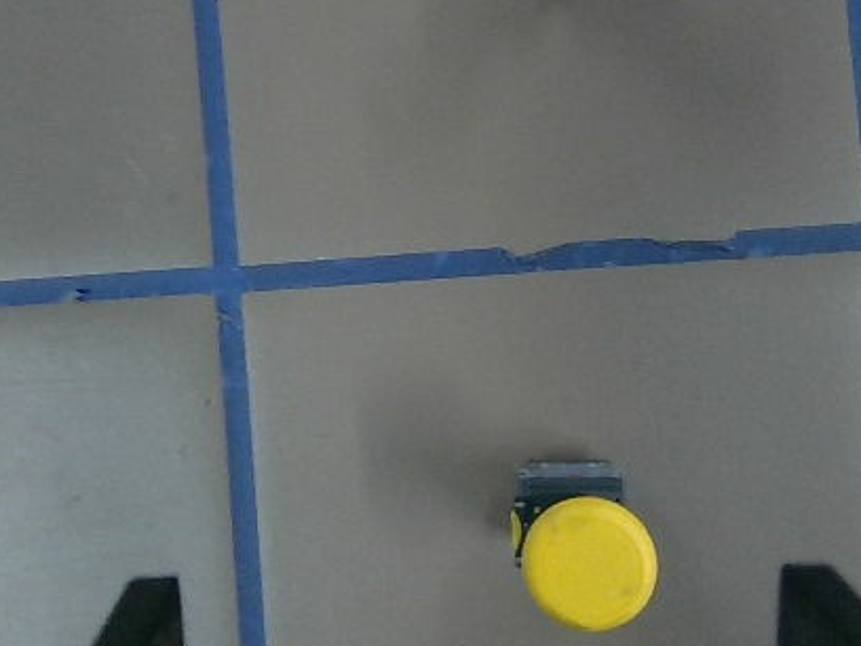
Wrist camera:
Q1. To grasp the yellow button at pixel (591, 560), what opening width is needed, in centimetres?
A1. 4 centimetres

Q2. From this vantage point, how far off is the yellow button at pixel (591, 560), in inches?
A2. 11 inches

